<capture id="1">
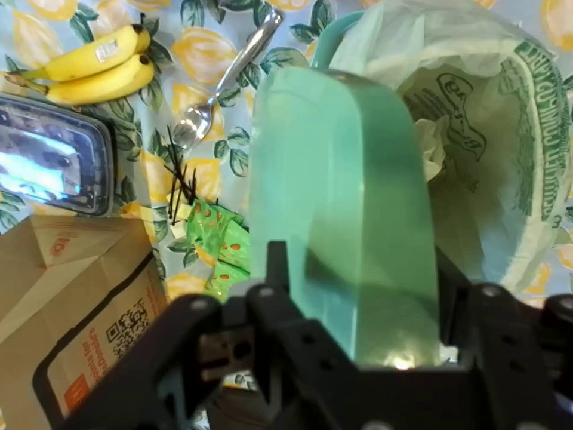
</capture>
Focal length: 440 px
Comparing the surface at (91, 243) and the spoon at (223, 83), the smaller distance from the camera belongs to the spoon at (223, 83).
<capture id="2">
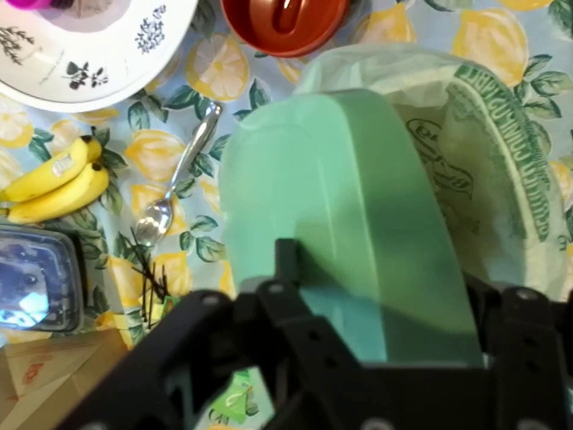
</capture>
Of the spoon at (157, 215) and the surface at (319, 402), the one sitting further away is the spoon at (157, 215).
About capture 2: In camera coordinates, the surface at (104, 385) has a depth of 3 in.
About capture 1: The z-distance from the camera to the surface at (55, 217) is 27 in.
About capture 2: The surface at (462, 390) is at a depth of 4 in.
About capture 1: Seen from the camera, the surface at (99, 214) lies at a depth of 24 in.
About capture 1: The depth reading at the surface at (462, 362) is 5 in.
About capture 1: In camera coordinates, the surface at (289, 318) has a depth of 4 in.
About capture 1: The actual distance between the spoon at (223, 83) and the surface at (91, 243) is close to 12 in.
